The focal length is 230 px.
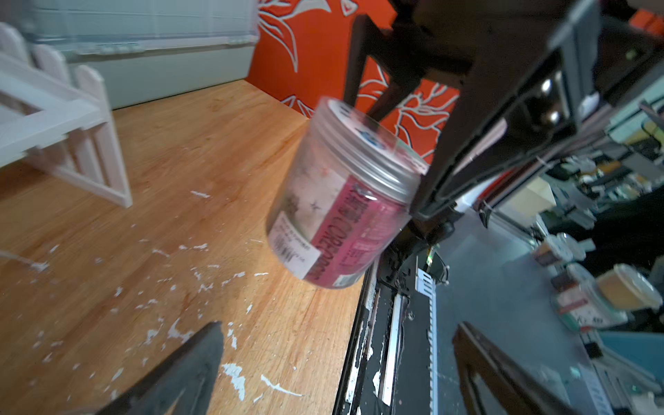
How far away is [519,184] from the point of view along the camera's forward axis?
2.028 feet

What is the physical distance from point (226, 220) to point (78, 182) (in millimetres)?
180

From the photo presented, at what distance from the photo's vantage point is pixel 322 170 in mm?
124

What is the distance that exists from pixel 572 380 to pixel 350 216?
60.7 centimetres

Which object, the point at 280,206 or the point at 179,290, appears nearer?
the point at 280,206

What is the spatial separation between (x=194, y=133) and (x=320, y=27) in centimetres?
38.9

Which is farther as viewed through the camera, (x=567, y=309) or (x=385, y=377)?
(x=567, y=309)

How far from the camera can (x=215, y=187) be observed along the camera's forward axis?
389 mm

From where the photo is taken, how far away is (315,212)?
0.131 meters

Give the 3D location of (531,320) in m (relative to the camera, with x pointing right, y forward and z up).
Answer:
(0.412, 0.489, -0.236)

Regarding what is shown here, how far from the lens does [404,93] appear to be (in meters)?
0.178

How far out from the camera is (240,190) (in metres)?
0.404

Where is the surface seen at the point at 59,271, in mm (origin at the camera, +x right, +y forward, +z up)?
(-292, 245, -70)

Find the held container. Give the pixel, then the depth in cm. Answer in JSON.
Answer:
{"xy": [341, 194], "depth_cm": 12.3}

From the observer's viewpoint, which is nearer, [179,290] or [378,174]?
[378,174]

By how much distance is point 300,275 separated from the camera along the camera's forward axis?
145 mm

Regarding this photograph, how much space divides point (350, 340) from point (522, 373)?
0.287 m

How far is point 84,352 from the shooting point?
217 mm
